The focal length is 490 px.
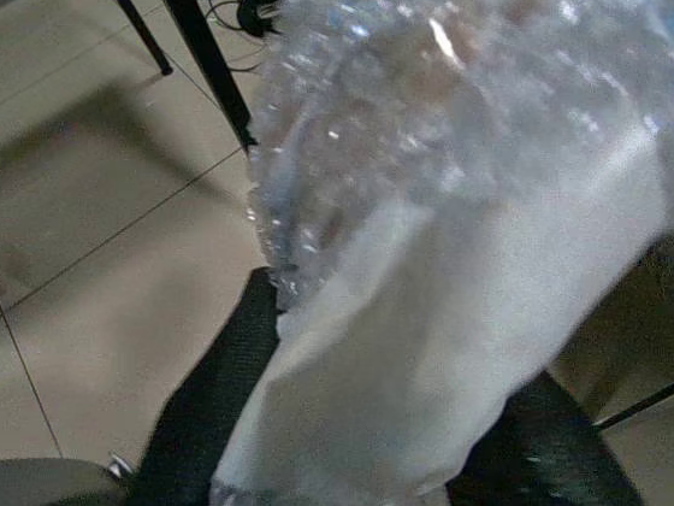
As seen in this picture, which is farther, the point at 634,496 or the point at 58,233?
the point at 58,233

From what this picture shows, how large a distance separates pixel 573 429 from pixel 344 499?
0.030 meters

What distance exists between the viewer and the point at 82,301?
81.1 centimetres

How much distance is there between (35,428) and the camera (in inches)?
28.99

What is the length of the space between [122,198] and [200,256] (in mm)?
212

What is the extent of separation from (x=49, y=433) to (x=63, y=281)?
0.817 ft

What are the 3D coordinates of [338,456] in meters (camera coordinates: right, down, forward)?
(0.000, 0.025, 0.061)

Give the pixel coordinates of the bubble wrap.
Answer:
[461,209]

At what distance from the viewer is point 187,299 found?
0.778 meters

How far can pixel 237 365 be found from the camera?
0.065 metres

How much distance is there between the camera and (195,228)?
32.70 inches

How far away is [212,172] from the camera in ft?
2.867

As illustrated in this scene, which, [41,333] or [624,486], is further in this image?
[41,333]

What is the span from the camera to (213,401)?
0.061m

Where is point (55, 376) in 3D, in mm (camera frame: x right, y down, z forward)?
(-445, 196, 766)

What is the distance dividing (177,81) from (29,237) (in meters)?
0.417

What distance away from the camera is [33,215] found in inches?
35.67
